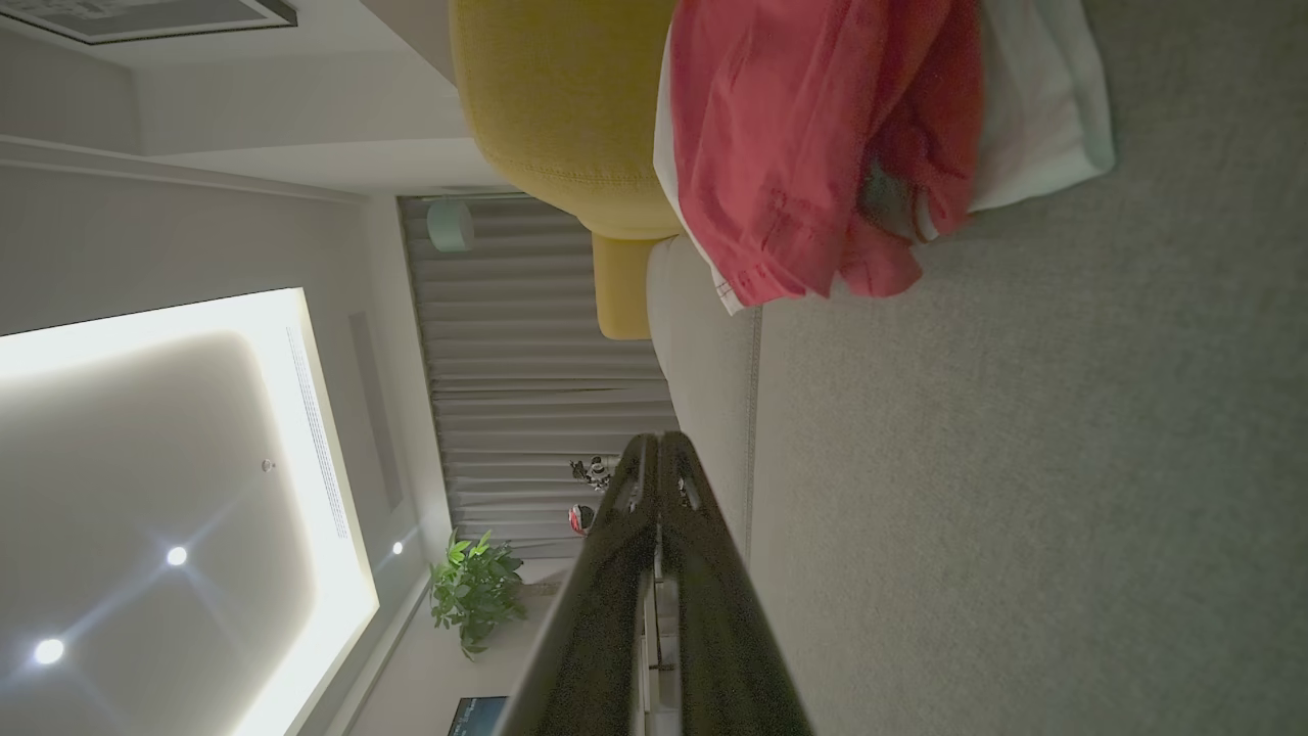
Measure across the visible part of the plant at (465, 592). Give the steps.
Physical size ~ 66.9 cm
Edge pixels: (434, 617), (512, 556)
Apparent size = sqrt((512 - 434)**2 + (617 - 556)**2) = 99 px
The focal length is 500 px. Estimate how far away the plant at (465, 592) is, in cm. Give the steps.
Distance from the camera = focal length * physical size / apparent size = 500 * 66.9 / 99 = 337.9 cm
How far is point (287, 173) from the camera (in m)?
2.280
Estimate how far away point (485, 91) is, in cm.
50.9
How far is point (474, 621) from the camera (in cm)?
348.5
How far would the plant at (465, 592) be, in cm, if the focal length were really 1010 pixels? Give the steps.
Distance from the camera = focal length * physical size / apparent size = 1010 * 66.9 / 99 = 682.5 cm
